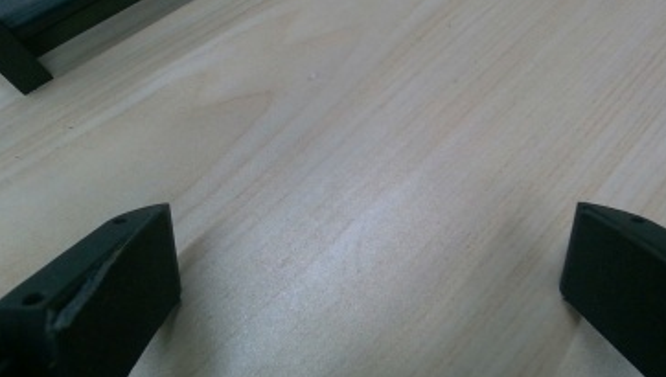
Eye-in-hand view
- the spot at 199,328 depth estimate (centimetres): 10
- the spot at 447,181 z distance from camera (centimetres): 12
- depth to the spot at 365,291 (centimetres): 11
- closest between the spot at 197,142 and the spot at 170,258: spot at 170,258
